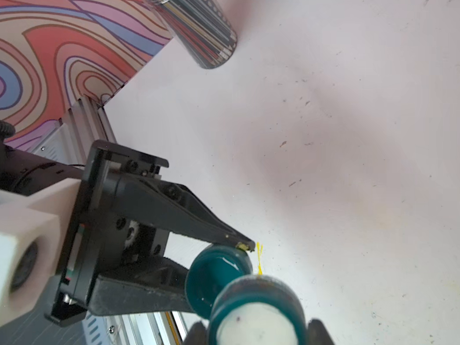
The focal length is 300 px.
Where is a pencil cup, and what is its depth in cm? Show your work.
Pixel: (185, 4)
Edge pixels: (174, 35), (216, 1)
Size in the image = √((216 - 174)² + (35 - 1)²) = 54 px
Physical size ≈ 7.7 cm
Distance = focal length · physical size / size in the image = 300 · 7.7 / 54 = 42.8 cm
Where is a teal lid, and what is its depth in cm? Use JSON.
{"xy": [220, 264], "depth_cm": 14.9}
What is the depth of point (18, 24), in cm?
50.1
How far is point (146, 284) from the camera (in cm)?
16.4
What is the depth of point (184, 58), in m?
0.542
